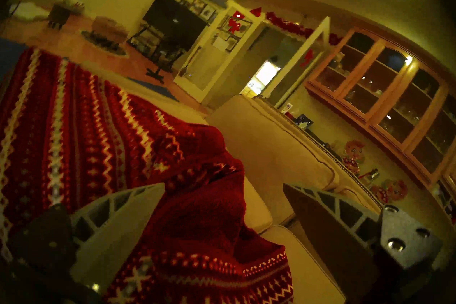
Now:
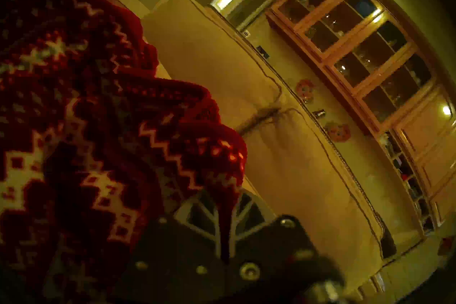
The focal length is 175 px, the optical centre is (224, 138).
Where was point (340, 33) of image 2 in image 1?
[378, 92]
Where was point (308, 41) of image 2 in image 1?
[349, 105]
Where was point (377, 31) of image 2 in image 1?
[412, 82]
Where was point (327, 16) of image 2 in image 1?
[363, 78]
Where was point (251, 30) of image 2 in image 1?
[292, 102]
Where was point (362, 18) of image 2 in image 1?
[396, 72]
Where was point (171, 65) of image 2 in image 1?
[240, 158]
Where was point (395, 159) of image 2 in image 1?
[446, 206]
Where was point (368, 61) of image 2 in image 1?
[410, 113]
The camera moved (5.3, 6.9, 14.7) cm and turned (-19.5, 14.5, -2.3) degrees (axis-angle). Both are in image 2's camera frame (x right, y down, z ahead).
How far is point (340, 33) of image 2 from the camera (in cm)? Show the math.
In image 1: (378, 92)
Lens distortion: too large to triangulate
Depth by eye ≈ 151.8 cm
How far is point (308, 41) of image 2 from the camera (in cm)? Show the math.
In image 1: (349, 105)
Lens distortion: too large to triangulate
Depth by eye ≈ 160.9 cm
